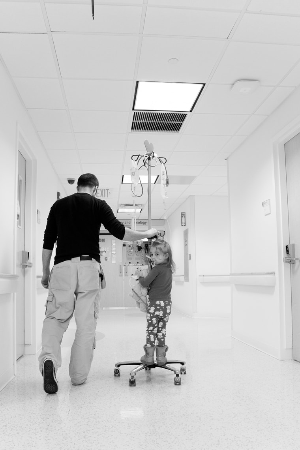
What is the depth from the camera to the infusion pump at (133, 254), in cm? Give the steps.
Edges: (122, 253), (147, 253)
Physical size parallel to the image plane ≈ 20.6 cm
Apparent size = 147 − 122 = 25 px
Focal length ≈ 390 px
Depth = focal length × physical size / apparent size = 390 × 20.6 / 25 = 321.4 cm
